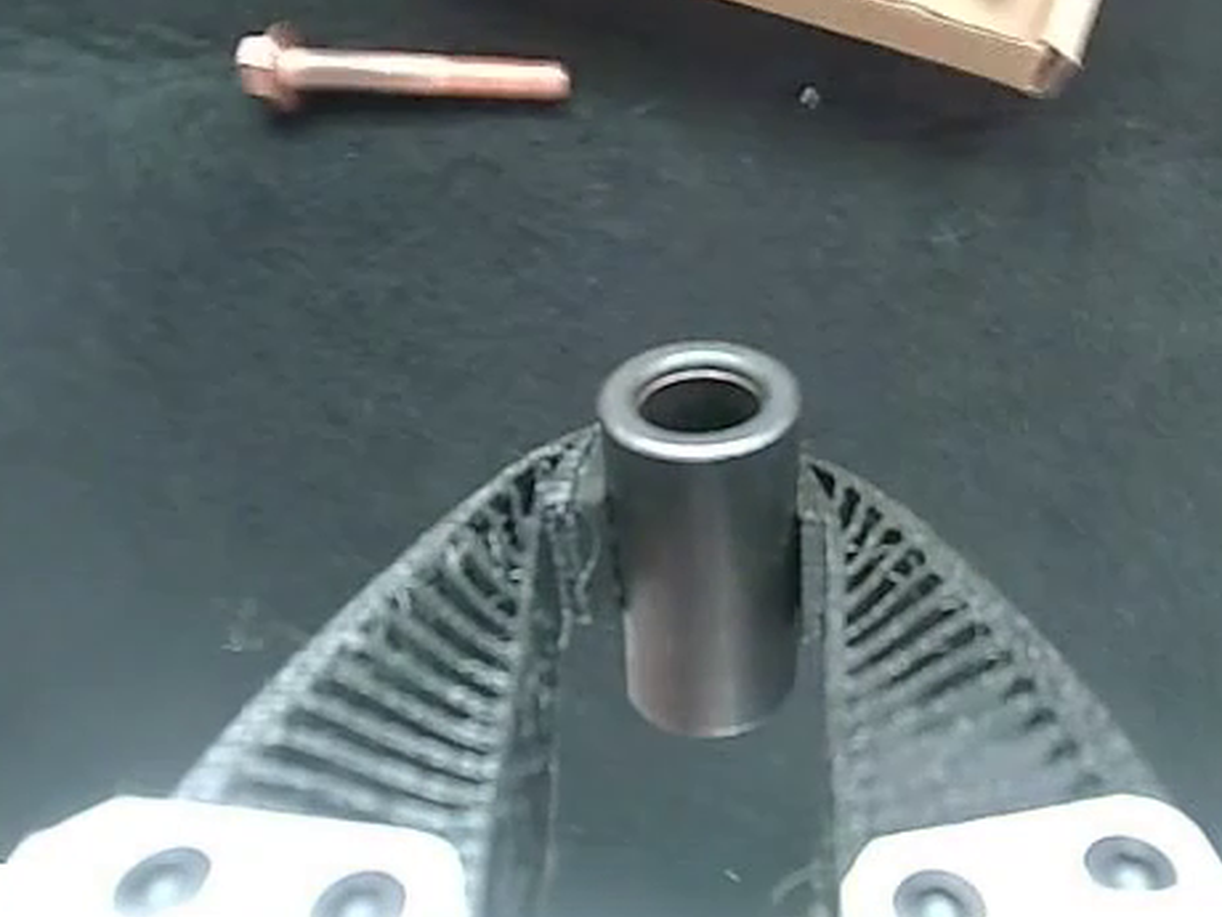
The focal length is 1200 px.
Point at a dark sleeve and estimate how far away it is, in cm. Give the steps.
Position in the image: (702, 580)
Edge pixels: (699, 341), (699, 737)
Apparent span = 737 - 341 = 396 px
Real span: about 4.2 cm
Depth = focal length * real span / apparent span = 1200 * 4.2 / 396 = 12.7 cm
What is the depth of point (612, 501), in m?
0.120
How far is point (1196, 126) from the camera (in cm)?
26.7
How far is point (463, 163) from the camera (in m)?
0.302
